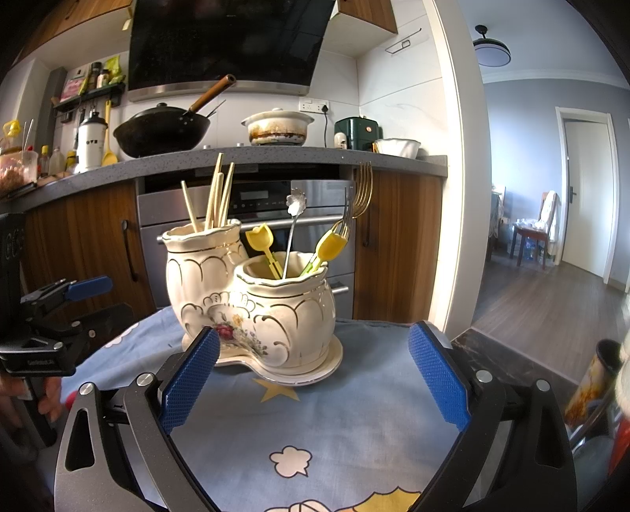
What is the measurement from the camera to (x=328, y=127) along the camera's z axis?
1.152 meters

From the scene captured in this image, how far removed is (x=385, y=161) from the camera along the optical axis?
2.206 feet

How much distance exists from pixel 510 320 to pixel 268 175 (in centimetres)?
150.1

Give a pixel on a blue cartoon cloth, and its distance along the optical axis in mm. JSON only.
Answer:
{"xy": [335, 414], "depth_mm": 182}

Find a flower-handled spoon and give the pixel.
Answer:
(293,225)

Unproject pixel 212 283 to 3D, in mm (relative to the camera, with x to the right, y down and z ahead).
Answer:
(-90, 19, 197)

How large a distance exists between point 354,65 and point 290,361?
5.194ft

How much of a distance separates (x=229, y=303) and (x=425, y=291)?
0.942 meters

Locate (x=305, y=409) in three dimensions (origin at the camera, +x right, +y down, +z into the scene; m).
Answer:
(-0.009, 0.133, 0.188)

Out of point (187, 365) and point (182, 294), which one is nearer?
point (187, 365)

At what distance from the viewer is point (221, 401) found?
18.9cm

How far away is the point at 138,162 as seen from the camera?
1.297 feet

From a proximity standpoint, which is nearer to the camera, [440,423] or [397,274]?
[440,423]

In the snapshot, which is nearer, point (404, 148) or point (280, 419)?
point (280, 419)

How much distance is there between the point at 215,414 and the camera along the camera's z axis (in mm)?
174

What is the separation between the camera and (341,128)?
106.4 centimetres

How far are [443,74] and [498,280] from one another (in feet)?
5.605

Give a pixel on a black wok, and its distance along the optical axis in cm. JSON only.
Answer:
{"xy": [162, 132], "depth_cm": 54.0}

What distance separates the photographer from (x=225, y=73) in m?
0.795

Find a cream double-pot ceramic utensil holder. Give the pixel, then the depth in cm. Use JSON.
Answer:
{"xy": [256, 311], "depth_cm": 18.6}

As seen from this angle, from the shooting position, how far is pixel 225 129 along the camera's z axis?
0.954 meters

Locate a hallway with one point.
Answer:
(551,284)

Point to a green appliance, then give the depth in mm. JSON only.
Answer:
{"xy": [356, 132], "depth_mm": 1015}
